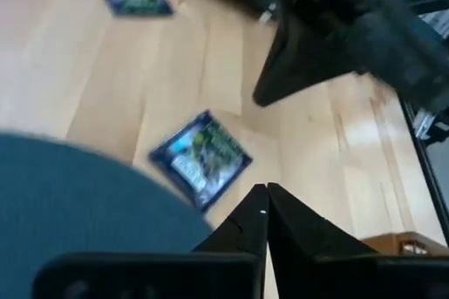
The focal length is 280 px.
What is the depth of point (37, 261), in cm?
16.1
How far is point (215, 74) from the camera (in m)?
0.30
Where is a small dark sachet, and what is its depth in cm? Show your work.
Position in the image: (200, 159)
Opposite edges: (177, 133), (227, 186)
Apparent size = sqrt((227 - 177)^2 + (186 - 133)^2) = 73 px
True size ≈ 6.3 cm
Distance from the camera = focal length * true size / apparent size = 280 * 6.3 / 73 = 24.2 cm
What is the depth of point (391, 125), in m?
0.44
